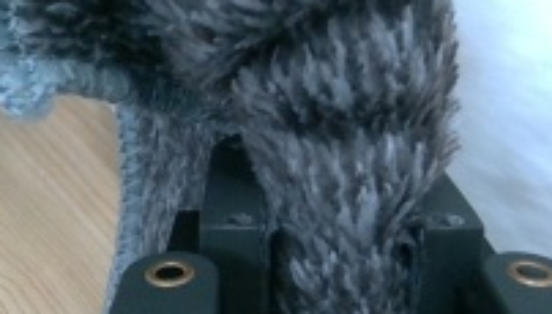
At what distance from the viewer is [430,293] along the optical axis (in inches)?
3.07

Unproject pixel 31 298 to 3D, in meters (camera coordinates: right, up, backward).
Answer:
(-0.091, -0.053, -0.220)

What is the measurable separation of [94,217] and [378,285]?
0.578 ft

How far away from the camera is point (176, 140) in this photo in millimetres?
117

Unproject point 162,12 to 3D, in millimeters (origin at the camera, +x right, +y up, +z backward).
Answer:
(-16, 20, -83)

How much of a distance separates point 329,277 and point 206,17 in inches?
1.50

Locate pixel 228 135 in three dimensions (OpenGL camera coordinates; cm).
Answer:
(-0.8, 0.4, -9.9)

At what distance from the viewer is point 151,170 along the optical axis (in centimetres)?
12.5

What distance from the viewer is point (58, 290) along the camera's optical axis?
220mm

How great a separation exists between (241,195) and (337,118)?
1.8 cm

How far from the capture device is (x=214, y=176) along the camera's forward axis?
89 mm

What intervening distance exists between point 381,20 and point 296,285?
37mm

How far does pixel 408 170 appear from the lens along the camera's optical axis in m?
0.080

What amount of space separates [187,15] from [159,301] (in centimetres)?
3.8

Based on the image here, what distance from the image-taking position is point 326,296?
79mm

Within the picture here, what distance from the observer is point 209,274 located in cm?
7.2

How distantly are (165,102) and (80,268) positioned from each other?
0.446ft

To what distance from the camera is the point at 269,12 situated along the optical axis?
0.076 metres
